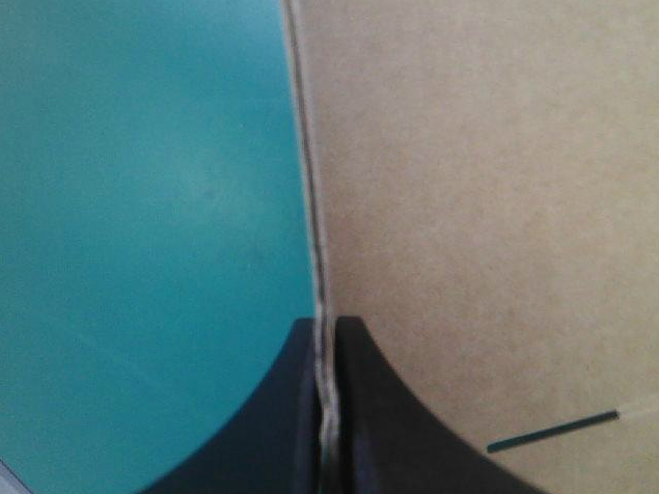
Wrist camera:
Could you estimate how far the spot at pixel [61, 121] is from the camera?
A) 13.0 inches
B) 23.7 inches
A) 13.0 inches

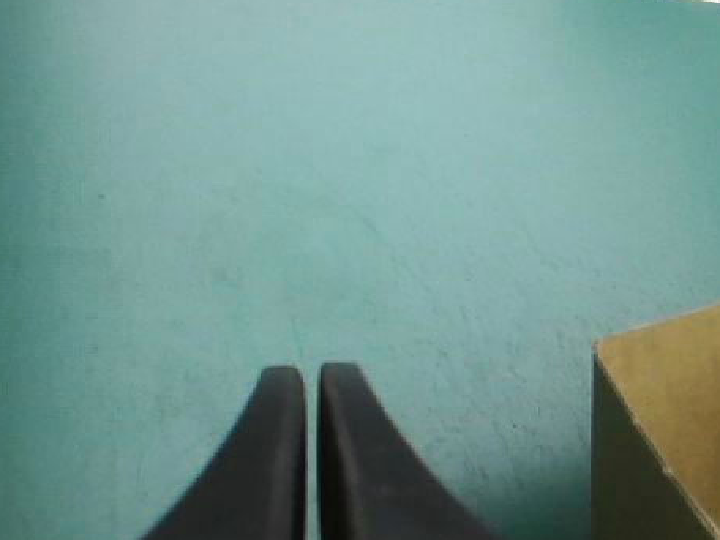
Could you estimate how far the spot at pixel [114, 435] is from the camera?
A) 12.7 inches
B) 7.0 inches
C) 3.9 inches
A) 12.7 inches

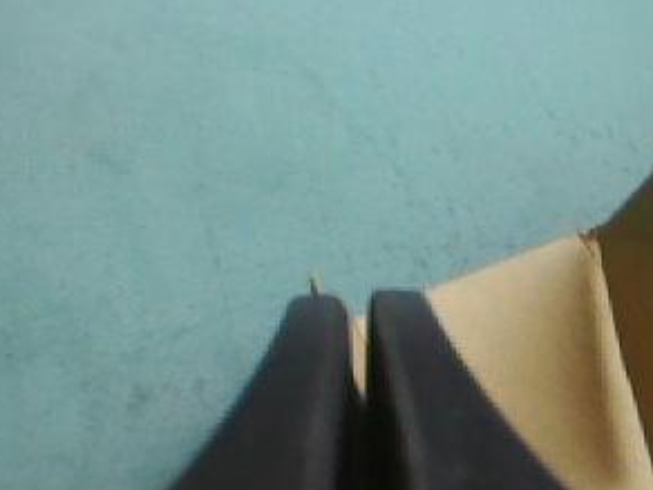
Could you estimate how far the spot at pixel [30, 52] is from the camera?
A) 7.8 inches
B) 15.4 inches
B) 15.4 inches

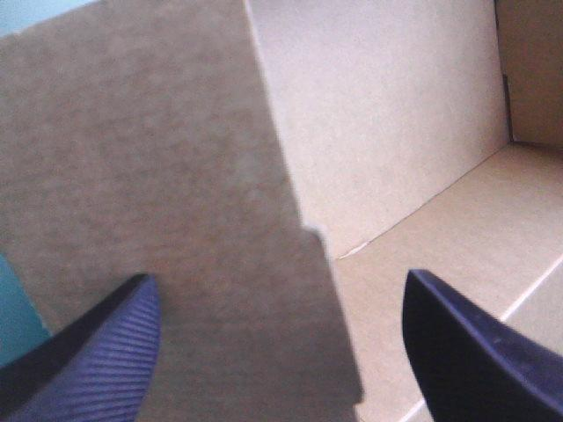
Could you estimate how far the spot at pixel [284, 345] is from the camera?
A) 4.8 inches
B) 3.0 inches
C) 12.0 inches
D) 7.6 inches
A) 4.8 inches

